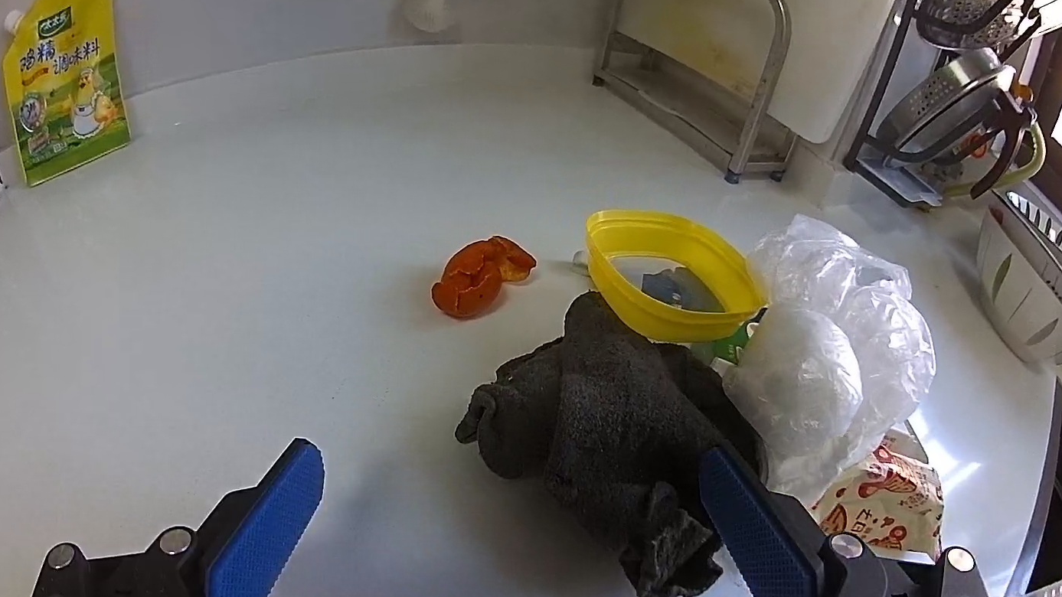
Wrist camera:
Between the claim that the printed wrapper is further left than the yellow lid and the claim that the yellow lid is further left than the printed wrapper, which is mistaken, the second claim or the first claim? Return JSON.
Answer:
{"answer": "the first claim"}
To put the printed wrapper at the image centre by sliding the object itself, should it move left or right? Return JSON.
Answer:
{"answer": "left"}
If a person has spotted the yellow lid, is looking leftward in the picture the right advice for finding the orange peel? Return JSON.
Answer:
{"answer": "yes"}
